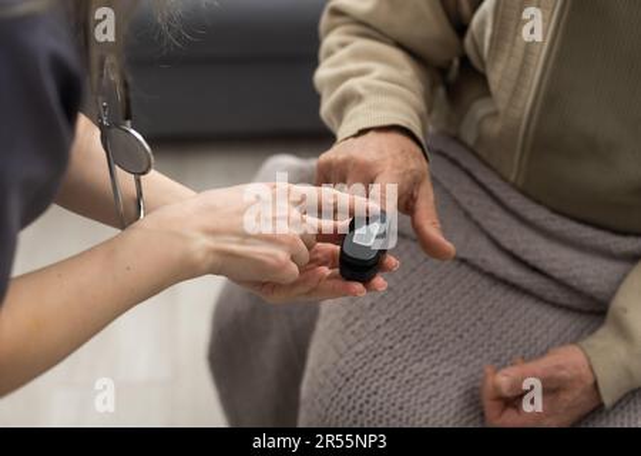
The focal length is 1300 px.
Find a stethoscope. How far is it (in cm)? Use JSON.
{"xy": [121, 136], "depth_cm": 99.5}
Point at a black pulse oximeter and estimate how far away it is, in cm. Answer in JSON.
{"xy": [363, 248], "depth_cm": 107.9}
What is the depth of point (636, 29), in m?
1.146
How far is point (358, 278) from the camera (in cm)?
109.5
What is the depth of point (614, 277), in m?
1.234
